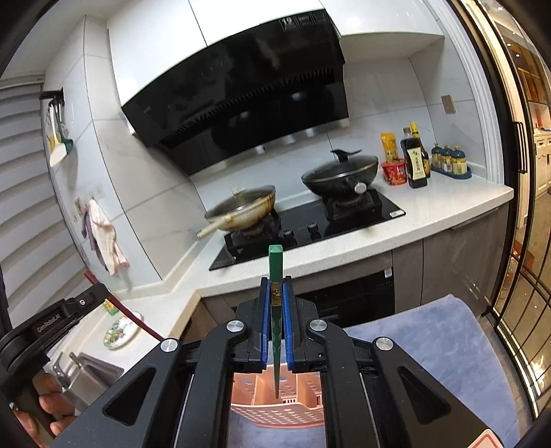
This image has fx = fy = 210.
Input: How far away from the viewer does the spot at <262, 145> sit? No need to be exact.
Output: The camera is 981 mm from the spot at <262, 145>.
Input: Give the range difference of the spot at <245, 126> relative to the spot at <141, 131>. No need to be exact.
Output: by 180 mm
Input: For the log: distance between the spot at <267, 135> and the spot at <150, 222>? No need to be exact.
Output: approx 652 mm
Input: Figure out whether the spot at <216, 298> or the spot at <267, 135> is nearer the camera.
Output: Going with the spot at <216, 298>.
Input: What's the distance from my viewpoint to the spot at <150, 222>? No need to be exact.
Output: I'd estimate 753 mm.
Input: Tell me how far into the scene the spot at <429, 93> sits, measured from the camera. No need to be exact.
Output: I'd estimate 743 mm.
